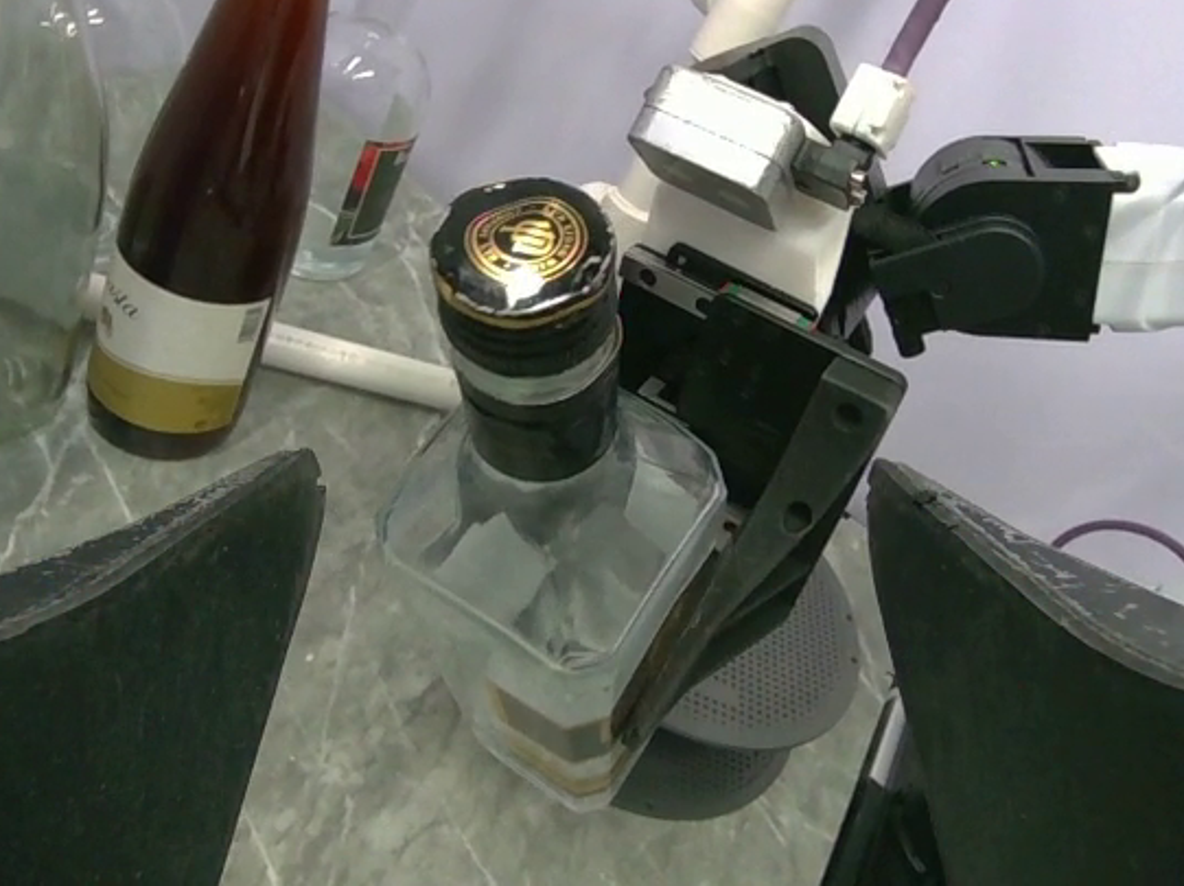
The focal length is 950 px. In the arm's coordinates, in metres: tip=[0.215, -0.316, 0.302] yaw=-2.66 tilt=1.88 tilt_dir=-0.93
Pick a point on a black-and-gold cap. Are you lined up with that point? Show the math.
Black-and-gold cap: pixel (526, 257)
Going straight down, the gripper lands: below the picture
Gap right in the picture ≈ -0.023 m
Gap up in the picture ≈ 0.013 m
Picture right, in the arm's axes = (cos(yaw), sin(yaw)) = (cos(-2.66), sin(-2.66)) = (-0.886, -0.463)
Picture up, in the arm's axes = (-sin(yaw), cos(yaw)) = (0.463, -0.886)
Move = gap right · picture right + gap up · picture up = -0.023 · (-0.886, -0.463) + 0.013 · (0.463, -0.886) = (0.026, -0.001) m
Goal = tip + move = (0.215, -0.316) + (0.026, -0.001) = (0.241, -0.317) m
Length of the move = √(0.026² + (-0.001)²) = 0.026 m
Lined up (within 0.02 m)? 0.026 ≥ 0.02, so no
